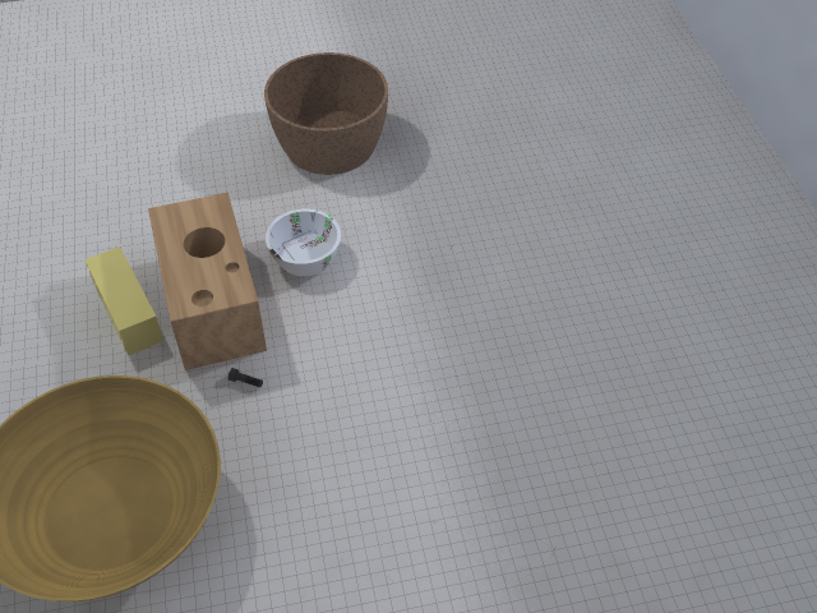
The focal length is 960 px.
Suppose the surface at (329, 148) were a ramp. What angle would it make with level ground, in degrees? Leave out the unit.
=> 82
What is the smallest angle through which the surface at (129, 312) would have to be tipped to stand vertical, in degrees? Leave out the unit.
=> 90
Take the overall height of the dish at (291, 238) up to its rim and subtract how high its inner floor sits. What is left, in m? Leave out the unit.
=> 0.02
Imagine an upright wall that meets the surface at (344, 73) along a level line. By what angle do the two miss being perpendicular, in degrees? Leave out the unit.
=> 83
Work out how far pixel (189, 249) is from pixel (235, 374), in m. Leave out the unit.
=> 0.10
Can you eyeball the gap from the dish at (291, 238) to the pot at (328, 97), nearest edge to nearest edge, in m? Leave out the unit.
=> 0.06
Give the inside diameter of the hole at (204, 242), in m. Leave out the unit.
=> 0.03
